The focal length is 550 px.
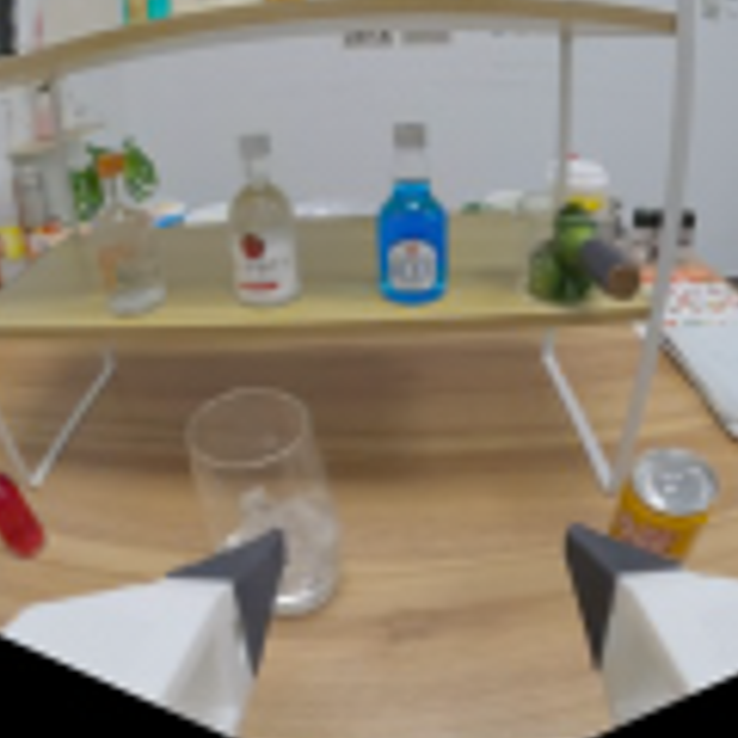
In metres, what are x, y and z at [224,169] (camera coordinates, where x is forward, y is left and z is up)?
(2.001, 0.595, 0.781)

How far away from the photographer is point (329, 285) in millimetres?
333

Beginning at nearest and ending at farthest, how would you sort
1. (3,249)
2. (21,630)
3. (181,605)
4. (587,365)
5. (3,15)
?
(21,630), (181,605), (3,15), (587,365), (3,249)

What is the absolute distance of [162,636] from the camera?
7.9 centimetres

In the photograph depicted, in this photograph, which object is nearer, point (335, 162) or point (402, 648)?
point (402, 648)

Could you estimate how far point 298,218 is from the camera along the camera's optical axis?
0.460 metres

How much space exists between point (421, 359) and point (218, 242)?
0.241 m

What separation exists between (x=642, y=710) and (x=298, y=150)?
2121mm

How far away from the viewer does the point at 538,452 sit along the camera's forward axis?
16.53 inches

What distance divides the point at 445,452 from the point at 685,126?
0.301 meters

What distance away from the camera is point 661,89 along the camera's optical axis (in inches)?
69.04

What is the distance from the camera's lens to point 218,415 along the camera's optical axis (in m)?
0.275

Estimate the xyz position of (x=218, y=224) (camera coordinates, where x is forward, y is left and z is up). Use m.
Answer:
(0.457, 0.137, 0.125)

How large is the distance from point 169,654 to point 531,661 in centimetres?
26.0

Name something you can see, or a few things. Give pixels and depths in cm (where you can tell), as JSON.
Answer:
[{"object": "wooden table", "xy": [464, 513], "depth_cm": 37.3}, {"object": "small red bottle", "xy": [9, 507], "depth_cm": 30.9}, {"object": "orange drink can", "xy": [661, 501], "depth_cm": 24.4}, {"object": "clear empty glass", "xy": [267, 495]}]

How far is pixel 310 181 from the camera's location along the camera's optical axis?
2.027m

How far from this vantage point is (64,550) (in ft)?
1.122
